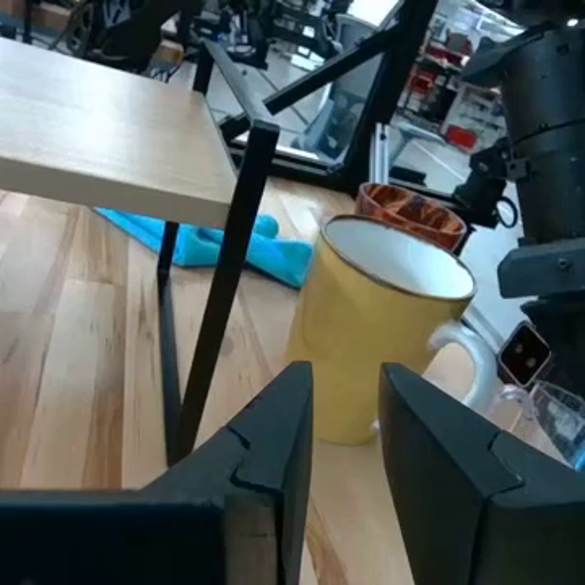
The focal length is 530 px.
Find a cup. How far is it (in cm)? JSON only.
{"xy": [387, 293], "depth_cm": 26.8}
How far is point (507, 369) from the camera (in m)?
0.450
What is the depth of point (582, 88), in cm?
28.0
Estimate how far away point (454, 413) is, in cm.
8.0
